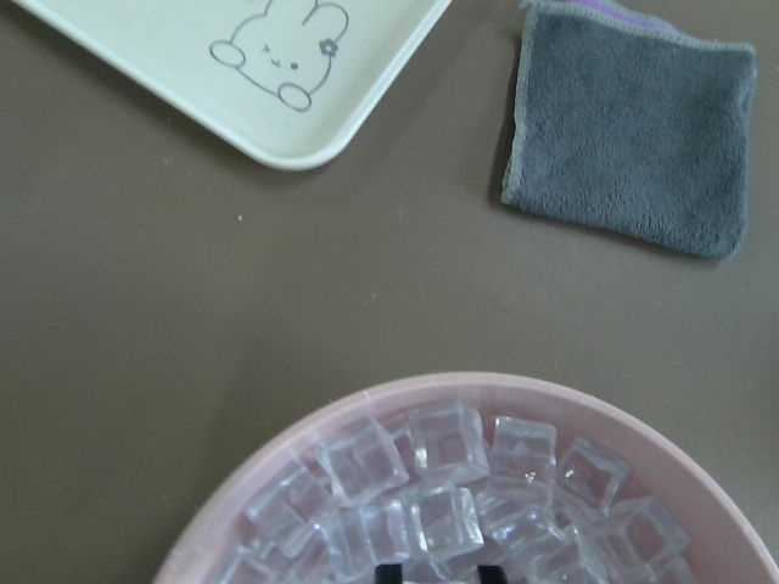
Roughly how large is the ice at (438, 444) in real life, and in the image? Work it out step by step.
True size: about 2.4 cm
Opposite edges: (413, 449), (482, 438)
Size in the image = sqrt((482 - 413)^2 + (449 - 438)^2) = 70 px
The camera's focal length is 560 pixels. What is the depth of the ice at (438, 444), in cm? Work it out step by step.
Depth = focal length * true size / size in the image = 560 * 2.4 / 70 = 19.2 cm
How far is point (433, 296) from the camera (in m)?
0.276
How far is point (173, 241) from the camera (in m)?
0.271
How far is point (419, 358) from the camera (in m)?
0.269
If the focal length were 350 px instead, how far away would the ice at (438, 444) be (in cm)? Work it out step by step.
Depth = focal length * true size / size in the image = 350 * 2.4 / 70 = 12.0 cm
